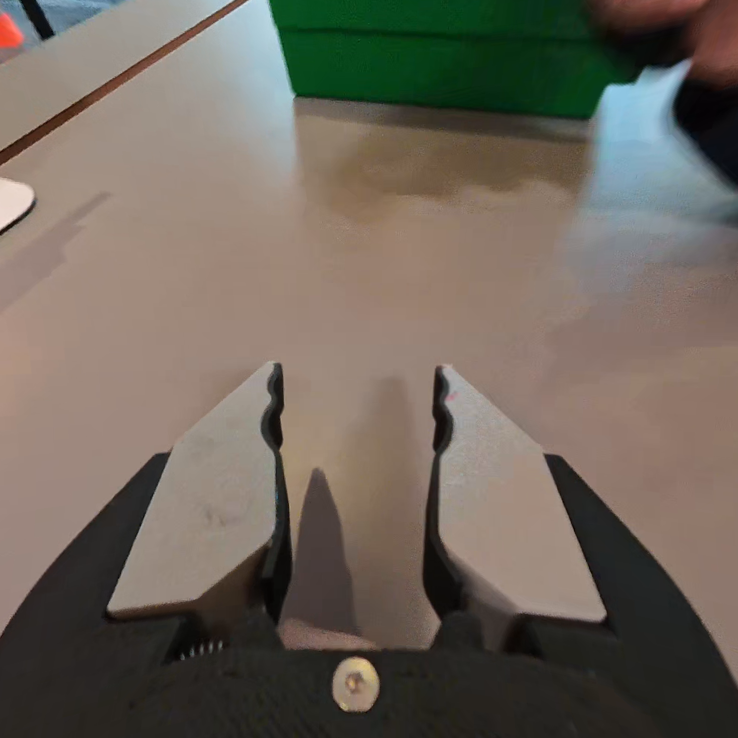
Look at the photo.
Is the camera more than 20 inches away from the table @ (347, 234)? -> No.
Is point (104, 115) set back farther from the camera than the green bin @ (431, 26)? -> Yes.
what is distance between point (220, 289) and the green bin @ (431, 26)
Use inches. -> 10.2 inches.
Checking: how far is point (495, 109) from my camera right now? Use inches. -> 14.3 inches.
